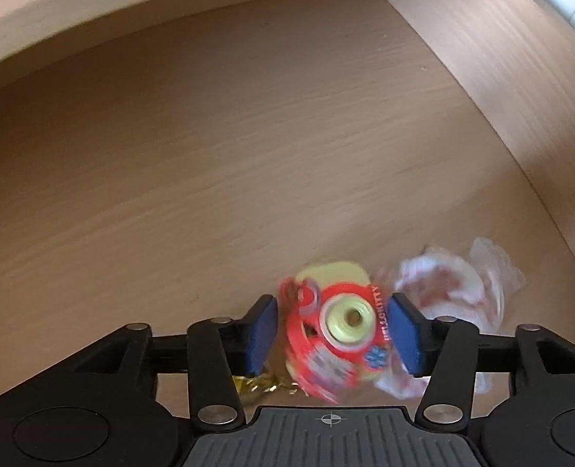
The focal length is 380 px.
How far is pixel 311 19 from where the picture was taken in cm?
25.1

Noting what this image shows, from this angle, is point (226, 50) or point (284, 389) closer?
point (284, 389)

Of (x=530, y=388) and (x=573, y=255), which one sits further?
(x=573, y=255)

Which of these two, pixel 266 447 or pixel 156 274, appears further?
pixel 156 274

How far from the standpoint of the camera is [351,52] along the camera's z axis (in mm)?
242

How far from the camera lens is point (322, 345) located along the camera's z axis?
0.475 ft

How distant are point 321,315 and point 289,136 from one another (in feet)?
0.373

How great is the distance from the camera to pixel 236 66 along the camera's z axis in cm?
23.0

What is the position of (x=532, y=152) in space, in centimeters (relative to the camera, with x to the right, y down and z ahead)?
(16.4, -5.4, 21.6)

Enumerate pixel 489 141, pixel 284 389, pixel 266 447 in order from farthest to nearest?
pixel 489 141, pixel 284 389, pixel 266 447

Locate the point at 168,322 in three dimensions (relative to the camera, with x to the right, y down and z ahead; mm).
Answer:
(-59, 43, 177)

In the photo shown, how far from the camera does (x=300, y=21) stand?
0.250m

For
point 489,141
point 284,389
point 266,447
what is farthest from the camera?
point 489,141

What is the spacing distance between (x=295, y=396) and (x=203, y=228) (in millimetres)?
95

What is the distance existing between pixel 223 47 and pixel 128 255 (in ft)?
0.493

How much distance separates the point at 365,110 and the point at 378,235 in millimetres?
81

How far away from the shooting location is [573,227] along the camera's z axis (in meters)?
0.208

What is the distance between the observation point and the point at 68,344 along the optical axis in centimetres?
16.7

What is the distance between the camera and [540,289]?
0.664 ft

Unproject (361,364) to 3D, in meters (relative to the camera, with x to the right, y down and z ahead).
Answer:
(0.029, 0.053, 0.147)

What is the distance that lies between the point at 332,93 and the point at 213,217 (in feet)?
0.355

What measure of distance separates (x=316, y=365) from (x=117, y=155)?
0.514 ft

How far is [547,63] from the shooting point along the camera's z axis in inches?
6.88
